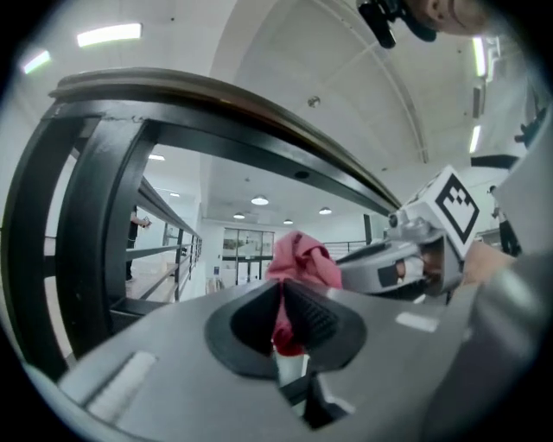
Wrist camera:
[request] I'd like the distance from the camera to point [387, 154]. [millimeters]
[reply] roughly 2565 mm
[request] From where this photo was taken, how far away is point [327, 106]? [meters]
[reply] roughly 1.715 m
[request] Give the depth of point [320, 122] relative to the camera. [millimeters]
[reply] roughly 2018 mm
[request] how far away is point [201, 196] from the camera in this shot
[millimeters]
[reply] roughly 3381 mm
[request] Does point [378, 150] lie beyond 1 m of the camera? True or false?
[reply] true
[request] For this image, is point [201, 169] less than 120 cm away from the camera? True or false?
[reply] false
